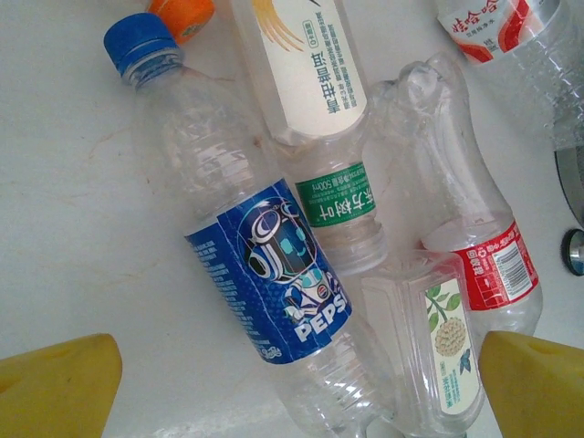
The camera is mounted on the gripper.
- the blue-labelled bottle seen at (x=197, y=139) distance (gripper tips): 10.3 centimetres
